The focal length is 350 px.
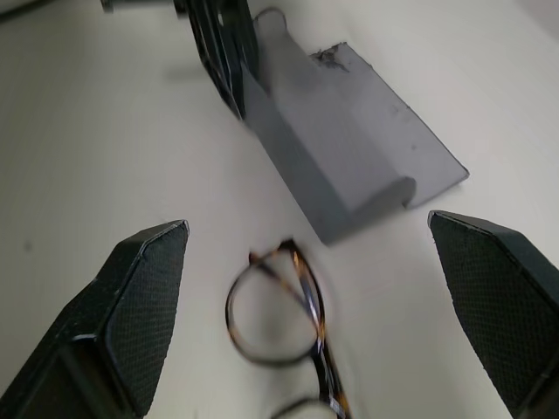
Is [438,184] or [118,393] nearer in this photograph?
[118,393]

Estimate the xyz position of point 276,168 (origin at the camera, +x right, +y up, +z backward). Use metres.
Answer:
(0.001, 0.025, -0.215)

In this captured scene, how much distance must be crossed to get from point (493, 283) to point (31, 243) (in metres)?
0.193

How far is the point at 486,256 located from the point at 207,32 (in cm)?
17.9

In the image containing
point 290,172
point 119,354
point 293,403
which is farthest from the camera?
point 290,172

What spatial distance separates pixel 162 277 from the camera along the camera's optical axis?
0.264 feet

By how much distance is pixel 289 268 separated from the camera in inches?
7.17

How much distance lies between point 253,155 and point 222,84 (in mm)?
47

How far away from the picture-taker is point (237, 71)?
0.201 m

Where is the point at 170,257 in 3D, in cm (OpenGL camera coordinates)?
(-2.6, -1.2, -8.6)

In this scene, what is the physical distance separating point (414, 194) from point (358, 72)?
110 millimetres

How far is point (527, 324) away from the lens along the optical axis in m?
0.063

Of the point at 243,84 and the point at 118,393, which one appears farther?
the point at 243,84

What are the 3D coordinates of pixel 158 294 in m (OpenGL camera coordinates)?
(-0.026, -0.019, -0.078)

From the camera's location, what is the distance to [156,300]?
3.00 inches

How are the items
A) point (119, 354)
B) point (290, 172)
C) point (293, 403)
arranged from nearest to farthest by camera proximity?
point (119, 354) < point (293, 403) < point (290, 172)

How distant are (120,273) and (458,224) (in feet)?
0.263

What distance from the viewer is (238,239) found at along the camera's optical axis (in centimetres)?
18.7

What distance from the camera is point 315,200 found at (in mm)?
193

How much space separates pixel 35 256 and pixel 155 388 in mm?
131

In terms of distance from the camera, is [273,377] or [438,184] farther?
[438,184]

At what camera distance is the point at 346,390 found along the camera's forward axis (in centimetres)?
15.4

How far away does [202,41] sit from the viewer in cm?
19.8
